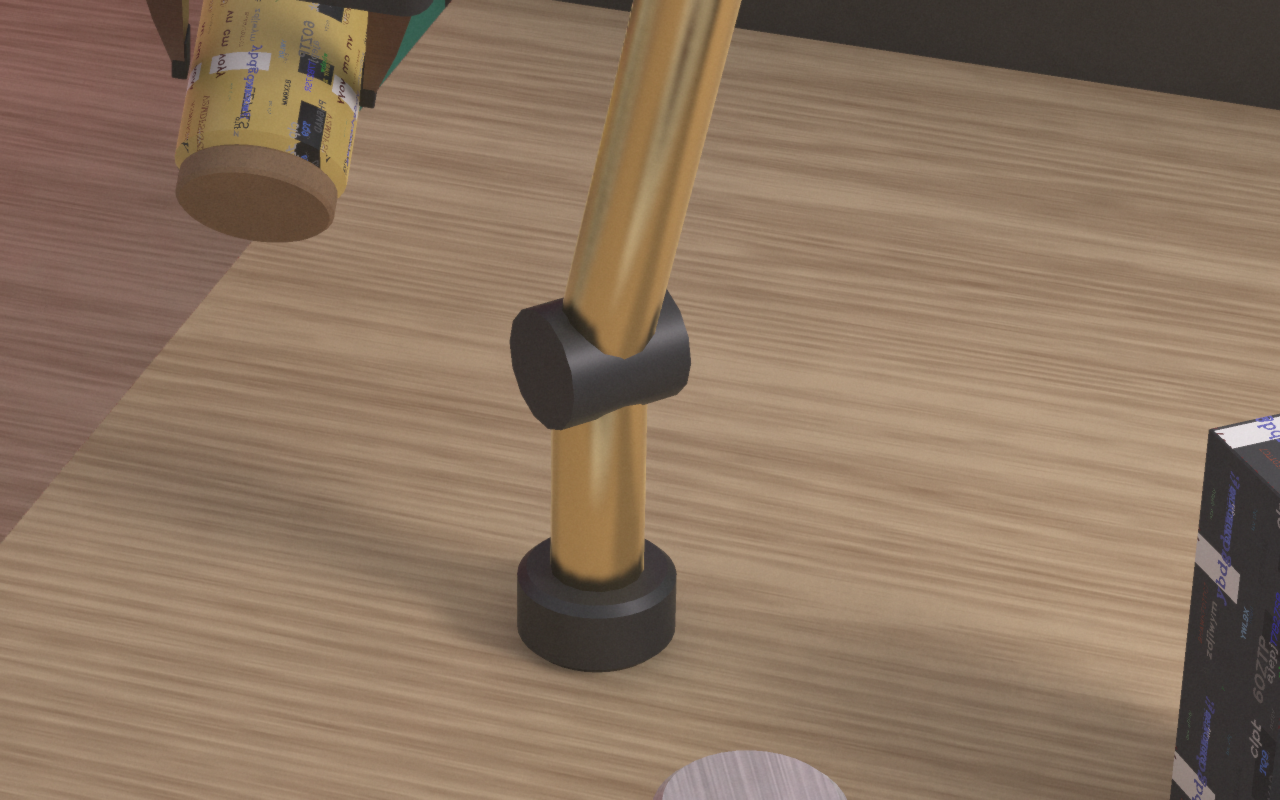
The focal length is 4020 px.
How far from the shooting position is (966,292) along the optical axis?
204.4 cm

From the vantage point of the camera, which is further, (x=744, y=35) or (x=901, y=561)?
(x=744, y=35)

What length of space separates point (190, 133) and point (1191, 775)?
57.5cm

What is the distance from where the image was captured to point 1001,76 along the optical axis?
2.257 meters

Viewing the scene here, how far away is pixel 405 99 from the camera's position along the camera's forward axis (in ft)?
7.283

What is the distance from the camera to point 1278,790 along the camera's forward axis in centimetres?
158.2

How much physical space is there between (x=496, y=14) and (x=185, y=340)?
40.3 centimetres

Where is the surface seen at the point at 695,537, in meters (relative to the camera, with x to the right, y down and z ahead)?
(0.025, 0.063, 1.844)

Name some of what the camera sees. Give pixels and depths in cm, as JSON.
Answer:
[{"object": "jar", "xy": [270, 117], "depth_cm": 187.9}]

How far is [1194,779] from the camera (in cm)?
164.0

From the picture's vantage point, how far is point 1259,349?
200.0 cm

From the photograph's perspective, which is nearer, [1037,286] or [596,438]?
[596,438]

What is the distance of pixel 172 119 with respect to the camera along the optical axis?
12.323 ft

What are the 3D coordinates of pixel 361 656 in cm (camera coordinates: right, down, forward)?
(-12.2, 11.2, 175.8)

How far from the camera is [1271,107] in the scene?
2227 mm

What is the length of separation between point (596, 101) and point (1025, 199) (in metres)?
0.252

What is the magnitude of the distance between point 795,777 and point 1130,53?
2.745 ft

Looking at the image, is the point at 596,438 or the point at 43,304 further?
the point at 43,304
